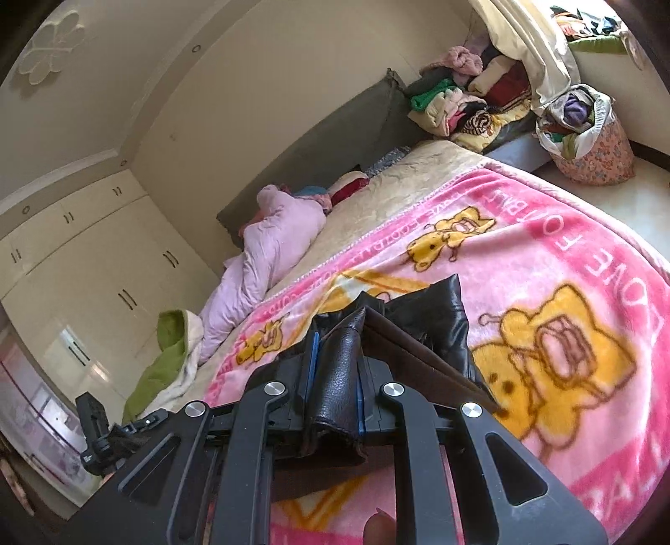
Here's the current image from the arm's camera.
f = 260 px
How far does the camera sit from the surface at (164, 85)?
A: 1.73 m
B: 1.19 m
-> A
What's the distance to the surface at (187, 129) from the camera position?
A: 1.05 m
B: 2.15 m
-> B
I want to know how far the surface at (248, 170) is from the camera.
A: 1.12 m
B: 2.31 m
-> B
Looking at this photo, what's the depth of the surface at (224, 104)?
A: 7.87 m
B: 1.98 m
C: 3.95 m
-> B
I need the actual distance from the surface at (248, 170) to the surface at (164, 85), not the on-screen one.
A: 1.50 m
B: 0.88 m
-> A
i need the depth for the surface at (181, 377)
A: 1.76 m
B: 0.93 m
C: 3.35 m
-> B
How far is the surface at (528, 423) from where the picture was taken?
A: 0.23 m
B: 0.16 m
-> B
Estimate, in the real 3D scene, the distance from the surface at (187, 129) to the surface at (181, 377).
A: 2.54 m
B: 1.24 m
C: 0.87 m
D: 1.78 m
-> A
